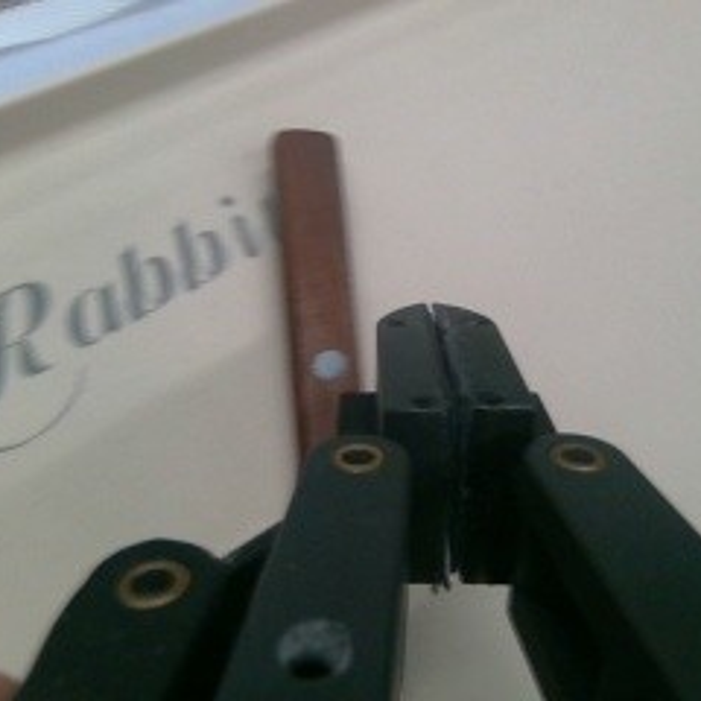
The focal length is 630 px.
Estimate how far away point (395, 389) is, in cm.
8.4
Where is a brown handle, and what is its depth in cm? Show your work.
Pixel: (319, 319)
Edge pixels: (287, 295), (348, 290)
Apparent size = √((348 - 287)² + (295 - 290)²) = 61 px
Real size ≈ 1.3 cm
Distance = focal length · real size / apparent size = 630 · 1.3 / 61 = 13.4 cm
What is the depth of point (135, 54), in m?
0.152
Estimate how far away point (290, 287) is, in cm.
13.8
